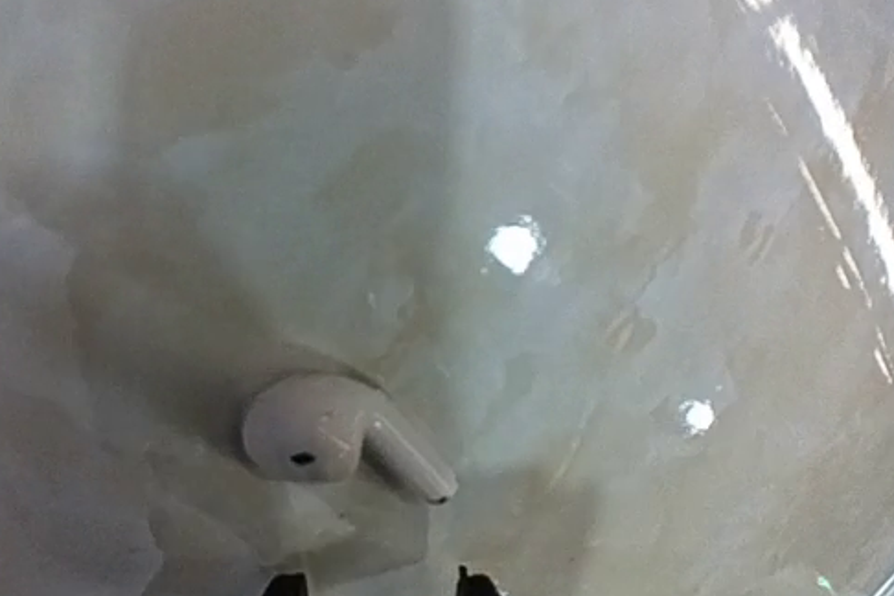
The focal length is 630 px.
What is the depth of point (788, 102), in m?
0.085
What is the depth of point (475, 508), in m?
0.101
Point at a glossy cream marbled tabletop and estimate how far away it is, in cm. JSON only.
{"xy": [679, 124], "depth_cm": 8.2}
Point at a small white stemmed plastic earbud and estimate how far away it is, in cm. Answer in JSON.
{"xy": [343, 436], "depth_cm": 7.7}
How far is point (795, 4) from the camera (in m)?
0.078
